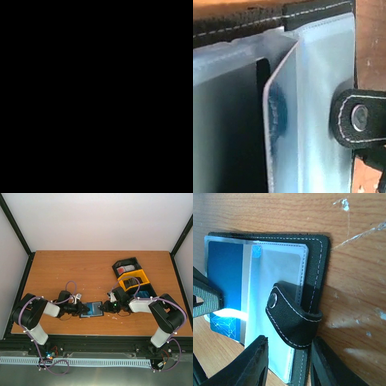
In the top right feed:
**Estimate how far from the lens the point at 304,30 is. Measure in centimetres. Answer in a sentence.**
The estimated depth of the point at 304,30 from the camera is 11.0 cm.

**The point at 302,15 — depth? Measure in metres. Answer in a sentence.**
Relative to the camera, the point at 302,15 sits at a depth of 0.113 m.

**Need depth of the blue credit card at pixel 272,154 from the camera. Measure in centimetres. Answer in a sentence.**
From the viewpoint of this photo, the blue credit card at pixel 272,154 is 9.3 cm away.

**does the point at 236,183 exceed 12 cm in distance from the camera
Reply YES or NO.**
NO.

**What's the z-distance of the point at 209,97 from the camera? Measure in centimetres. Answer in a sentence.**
The point at 209,97 lies at roughly 7.0 cm from the camera.

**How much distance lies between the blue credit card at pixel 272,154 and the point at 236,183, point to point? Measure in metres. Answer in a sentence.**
In the real scene, the blue credit card at pixel 272,154 and the point at 236,183 are separated by 0.015 m, point to point.

